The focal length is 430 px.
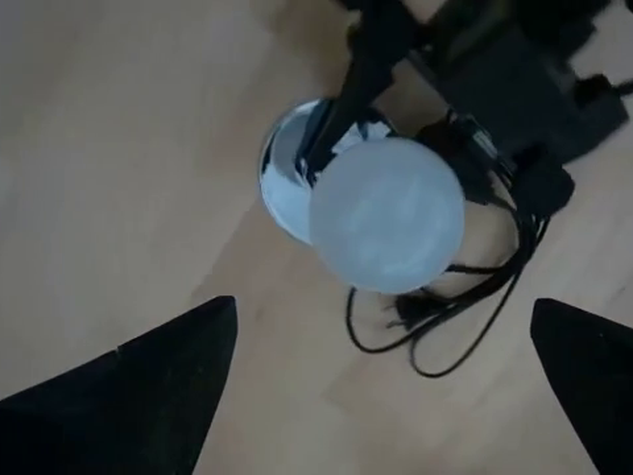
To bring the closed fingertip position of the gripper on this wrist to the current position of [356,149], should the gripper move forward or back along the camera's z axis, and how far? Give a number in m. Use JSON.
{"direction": "forward", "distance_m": 0.054}

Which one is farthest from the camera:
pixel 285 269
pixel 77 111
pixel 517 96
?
pixel 285 269

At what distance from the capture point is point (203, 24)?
257 mm

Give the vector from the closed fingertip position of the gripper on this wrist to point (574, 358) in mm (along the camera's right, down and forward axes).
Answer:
(37, 6, -22)

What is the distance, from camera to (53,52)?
0.823ft

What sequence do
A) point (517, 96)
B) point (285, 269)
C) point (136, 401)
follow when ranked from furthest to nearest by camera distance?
1. point (285, 269)
2. point (517, 96)
3. point (136, 401)

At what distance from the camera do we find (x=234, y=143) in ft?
0.918

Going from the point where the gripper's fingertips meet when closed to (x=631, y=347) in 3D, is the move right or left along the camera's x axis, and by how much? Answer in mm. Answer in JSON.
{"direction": "right", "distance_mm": 40}

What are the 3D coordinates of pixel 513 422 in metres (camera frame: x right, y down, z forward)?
(0.184, 0.173, 0.386)

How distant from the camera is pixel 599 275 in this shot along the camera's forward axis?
352 mm

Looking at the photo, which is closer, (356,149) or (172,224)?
(356,149)

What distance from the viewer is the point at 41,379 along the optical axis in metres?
0.306

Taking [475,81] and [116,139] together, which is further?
[116,139]

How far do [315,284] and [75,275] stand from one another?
6.32 inches

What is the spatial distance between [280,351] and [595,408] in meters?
0.266

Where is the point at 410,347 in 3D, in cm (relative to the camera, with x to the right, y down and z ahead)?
(7.7, 9.0, 34.5)

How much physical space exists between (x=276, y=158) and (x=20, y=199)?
0.158m

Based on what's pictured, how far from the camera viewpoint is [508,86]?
156 millimetres

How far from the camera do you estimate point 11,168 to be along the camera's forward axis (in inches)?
10.45

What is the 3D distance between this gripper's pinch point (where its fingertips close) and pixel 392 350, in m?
0.250

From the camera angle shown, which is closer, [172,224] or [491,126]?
[491,126]

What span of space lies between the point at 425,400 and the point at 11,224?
332 mm

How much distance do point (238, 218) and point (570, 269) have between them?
0.900ft

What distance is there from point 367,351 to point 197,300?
0.449ft

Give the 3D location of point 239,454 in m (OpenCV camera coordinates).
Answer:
(-0.062, 0.176, 0.349)

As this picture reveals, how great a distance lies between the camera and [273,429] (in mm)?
347

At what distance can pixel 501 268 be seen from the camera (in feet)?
1.097
